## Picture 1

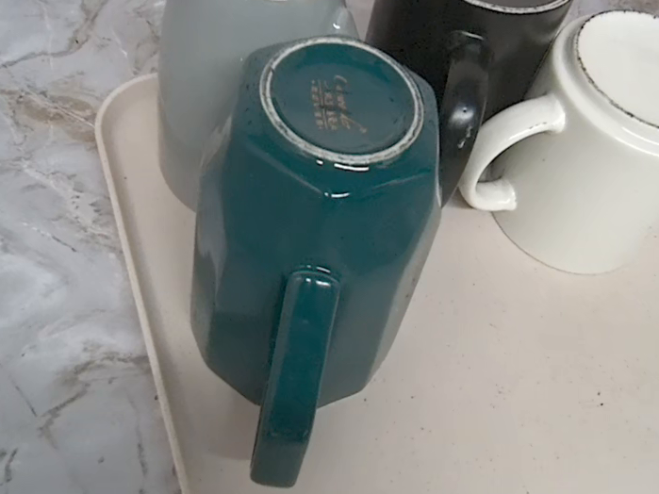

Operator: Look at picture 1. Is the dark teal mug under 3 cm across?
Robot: nope
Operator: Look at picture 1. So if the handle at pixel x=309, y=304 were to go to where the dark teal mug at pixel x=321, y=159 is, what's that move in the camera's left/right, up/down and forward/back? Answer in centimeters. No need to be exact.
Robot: right 0 cm, then up 4 cm, then back 1 cm
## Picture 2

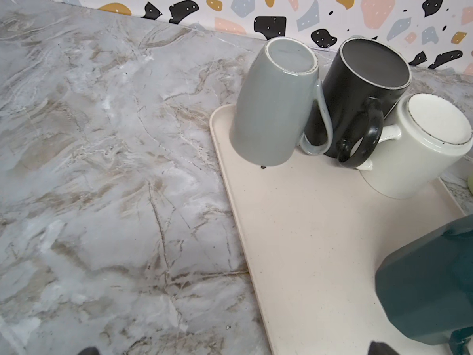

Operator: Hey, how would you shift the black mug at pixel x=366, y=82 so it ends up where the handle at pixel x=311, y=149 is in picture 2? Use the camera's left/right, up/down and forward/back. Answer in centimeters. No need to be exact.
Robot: left 3 cm, then down 5 cm, then forward 7 cm
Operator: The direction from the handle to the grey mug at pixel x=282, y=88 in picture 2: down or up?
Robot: up
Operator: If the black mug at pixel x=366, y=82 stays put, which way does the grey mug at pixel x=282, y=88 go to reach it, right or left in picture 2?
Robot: right
